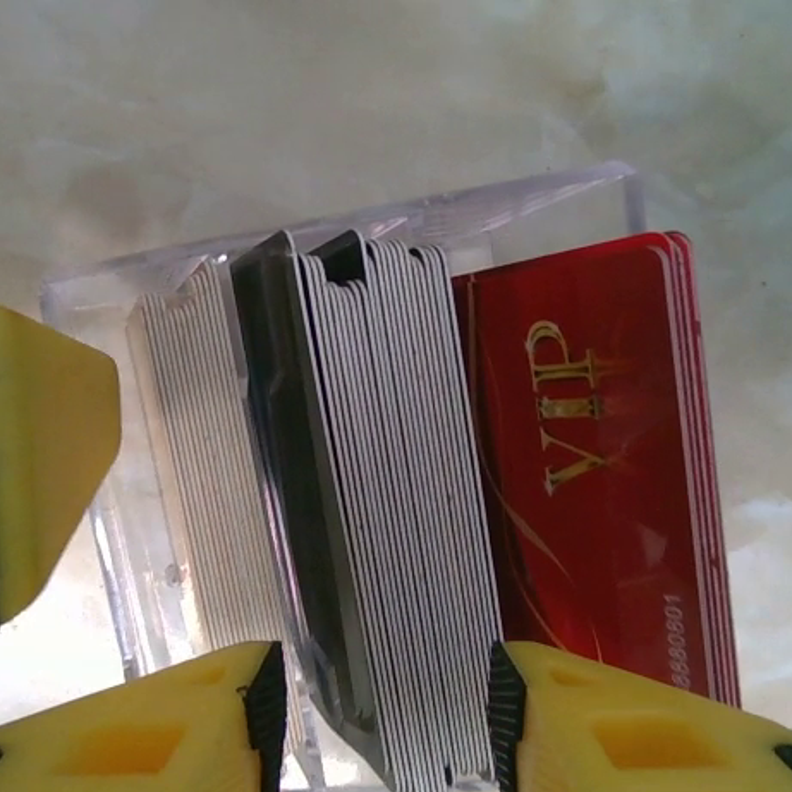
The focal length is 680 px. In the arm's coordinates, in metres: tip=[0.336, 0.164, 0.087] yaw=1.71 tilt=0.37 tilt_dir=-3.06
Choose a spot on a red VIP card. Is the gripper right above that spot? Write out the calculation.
Red VIP card: pixel (612, 342)
Going straight down, the gripper lands at: (387, 644)
Gap right in the image ≈ 0.035 m
Gap up in the image ≈ 0.046 m
Image right, in the arm's axes = (cos(yaw), sin(yaw)) = (cos(1.71), sin(1.71)) = (-0.139, 0.990)
Image up, in the arm's axes = (-sin(yaw), cos(yaw)) = (-0.990, -0.139)
Move = gap right × image right + gap up × image up = 0.035 × (-0.139, 0.990) + 0.046 × (-0.990, -0.139) = (-0.050, 0.028) m
New position = tip + move = (0.336, 0.164) + (-0.050, 0.028) = (0.286, 0.192) m
Length of the move = √((-0.050)² + 0.028²) = 0.057 m
Lined up (within 0.02 m)? 0.057 ≥ 0.02, so no
